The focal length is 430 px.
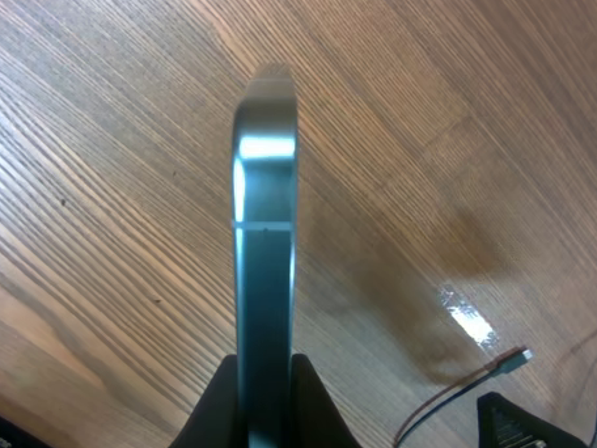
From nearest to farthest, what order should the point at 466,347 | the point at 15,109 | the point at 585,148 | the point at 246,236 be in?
the point at 246,236 → the point at 15,109 → the point at 585,148 → the point at 466,347

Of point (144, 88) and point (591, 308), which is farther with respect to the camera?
point (591, 308)

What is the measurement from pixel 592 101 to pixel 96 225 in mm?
379

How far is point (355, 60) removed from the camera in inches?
11.55

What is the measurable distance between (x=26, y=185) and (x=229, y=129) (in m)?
0.151

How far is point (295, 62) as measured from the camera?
0.288 m

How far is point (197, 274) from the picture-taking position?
0.330 meters

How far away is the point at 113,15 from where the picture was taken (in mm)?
263

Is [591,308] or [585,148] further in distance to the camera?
[591,308]

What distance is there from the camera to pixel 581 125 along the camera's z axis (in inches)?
13.08

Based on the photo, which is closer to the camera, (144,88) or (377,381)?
(144,88)

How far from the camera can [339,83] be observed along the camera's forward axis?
29.7 cm

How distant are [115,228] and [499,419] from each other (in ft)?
1.016

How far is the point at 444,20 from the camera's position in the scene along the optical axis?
29.3cm

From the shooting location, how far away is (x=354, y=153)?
0.315m

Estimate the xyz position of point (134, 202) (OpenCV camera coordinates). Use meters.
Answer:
(-0.121, -0.016, 0.304)

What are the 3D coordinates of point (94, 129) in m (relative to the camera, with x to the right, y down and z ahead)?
(-0.140, -0.065, 0.283)

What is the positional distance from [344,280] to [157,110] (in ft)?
0.635

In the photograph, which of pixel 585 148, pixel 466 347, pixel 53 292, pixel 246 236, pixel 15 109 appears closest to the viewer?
pixel 246 236

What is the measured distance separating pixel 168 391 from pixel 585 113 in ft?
1.318

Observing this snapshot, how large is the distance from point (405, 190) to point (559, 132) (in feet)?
0.403

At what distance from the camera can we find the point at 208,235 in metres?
0.320

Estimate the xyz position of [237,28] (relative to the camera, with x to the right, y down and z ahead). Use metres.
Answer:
(-0.040, -0.128, 0.276)
